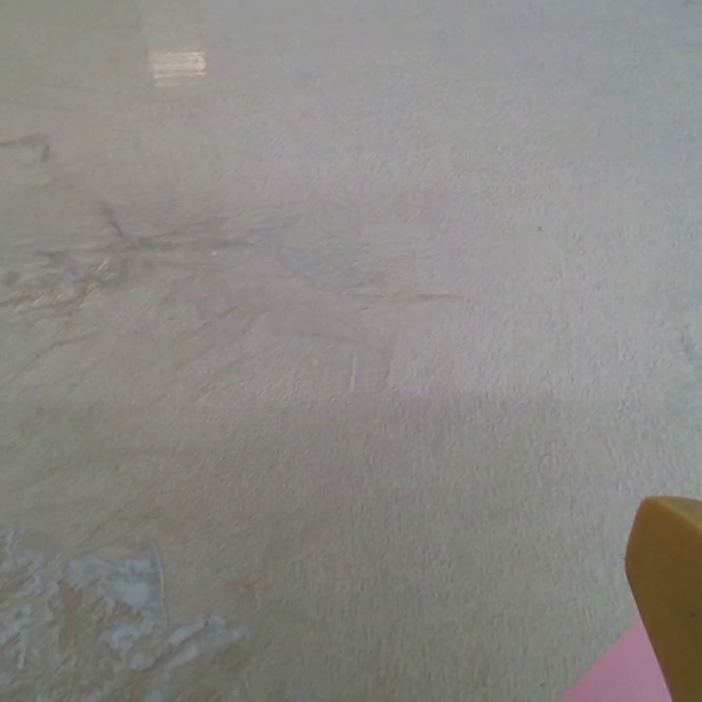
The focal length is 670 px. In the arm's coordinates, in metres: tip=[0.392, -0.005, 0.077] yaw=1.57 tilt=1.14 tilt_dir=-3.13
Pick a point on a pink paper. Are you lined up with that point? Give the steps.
Pink paper: pixel (624, 675)
Where the gripper would land if it went straight down: (301, 632)
Offset right in the image ≈ 0.066 m
Offset up in the image ≈ -0.008 m
Image right, in the arm's axes = (cos(yaw), sin(yaw)) = (cos(1.57), sin(1.57)) = (0.001, 1.000)
Image up, in the arm's axes = (-sin(yaw), cos(yaw)) = (-1.000, 0.001)
Move = offset right × image right + offset up × image up = 0.066 × (0.001, 1.000) + (-0.008) × (-1.000, 0.001) = (0.008, 0.066) m
New position = tip + move = (0.392, -0.005) + (0.008, 0.066) = (0.400, 0.061) m
Length of the move = √(0.008² + 0.066²) = 0.066 m
Lined up (within 0.02 m)? 0.066 ≥ 0.02, so no
